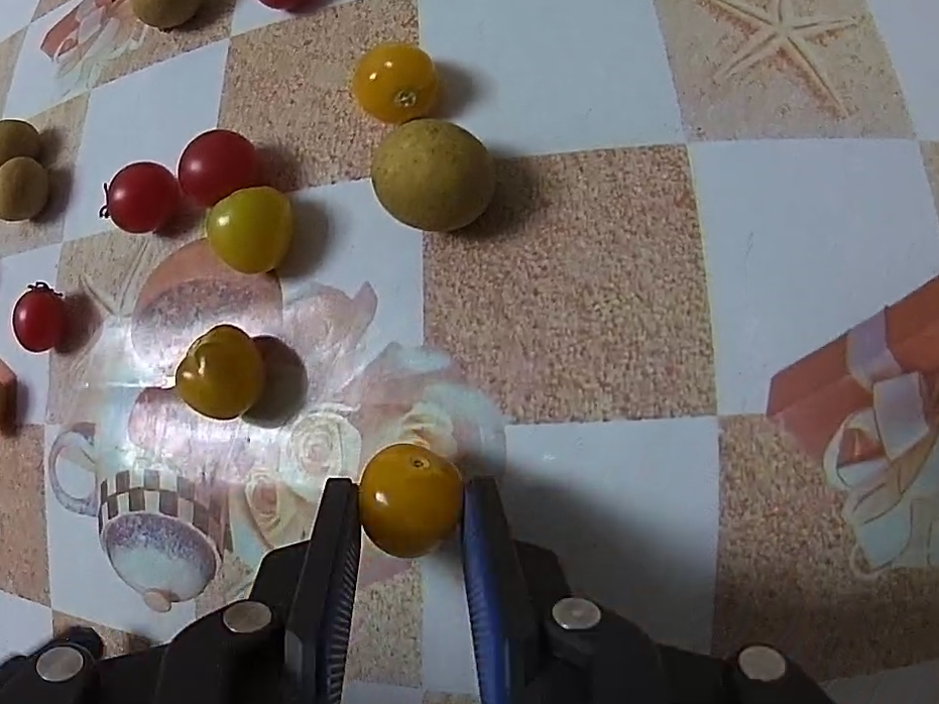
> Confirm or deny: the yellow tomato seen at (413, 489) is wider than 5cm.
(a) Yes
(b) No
b
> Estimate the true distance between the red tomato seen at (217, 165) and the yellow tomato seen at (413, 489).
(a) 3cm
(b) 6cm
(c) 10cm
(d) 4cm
c
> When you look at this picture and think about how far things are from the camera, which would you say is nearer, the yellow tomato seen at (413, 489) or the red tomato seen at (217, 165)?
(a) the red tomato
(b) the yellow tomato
b
